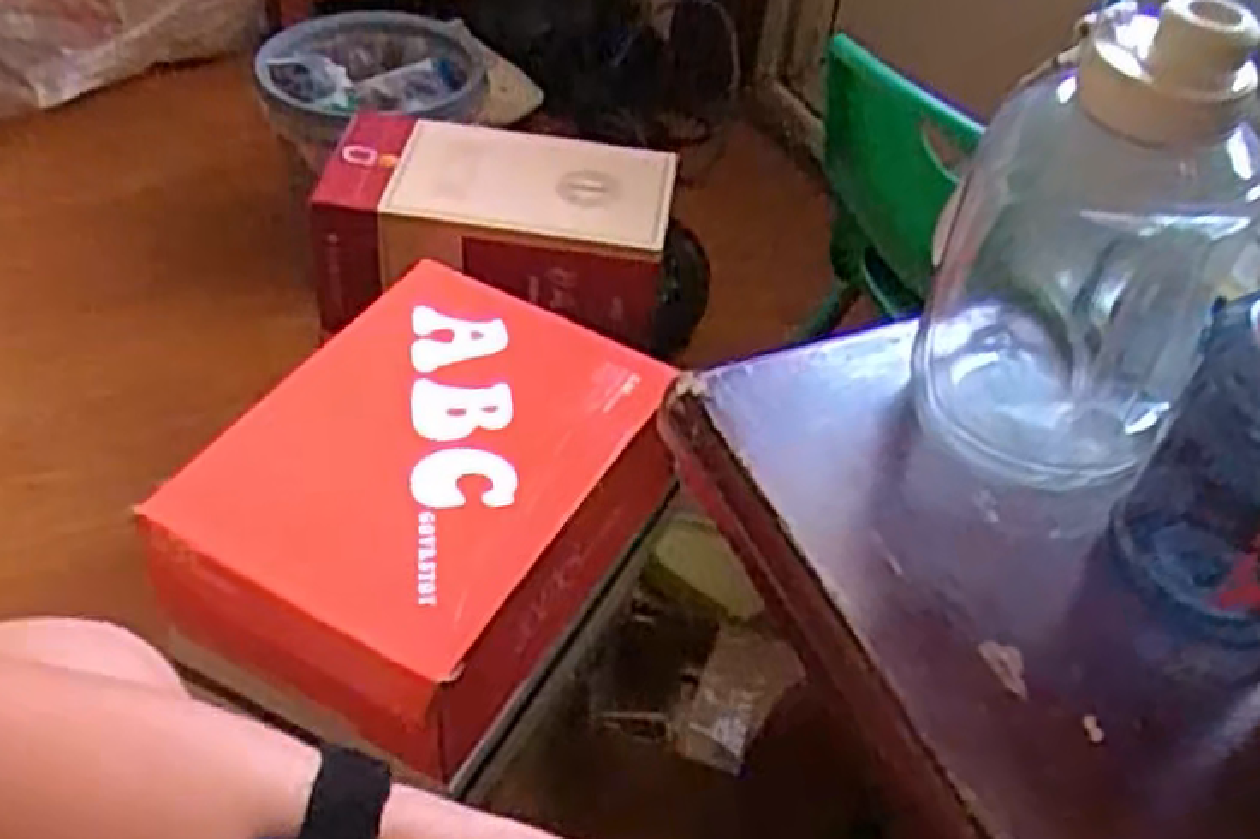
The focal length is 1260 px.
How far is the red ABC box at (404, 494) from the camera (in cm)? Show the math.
Endpoints: (539, 307), (255, 701)
Physical size ≈ 32.5 cm
Size in the image = √((539 − 255)² + (701 − 307)²) = 486 px
Distance = focal length × physical size ÷ size in the image = 1260 × 32.5 ÷ 486 = 84.3 cm
